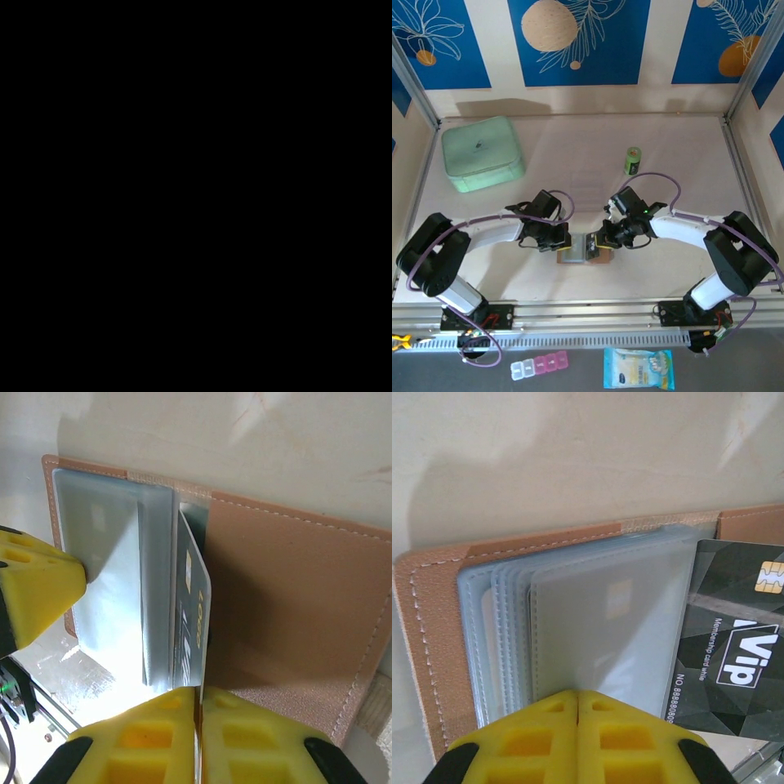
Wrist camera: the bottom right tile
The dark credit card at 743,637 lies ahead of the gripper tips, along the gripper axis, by 1.0 inches.
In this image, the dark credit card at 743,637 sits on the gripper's right.
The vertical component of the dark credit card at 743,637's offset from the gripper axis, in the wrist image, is 0.3 inches up.
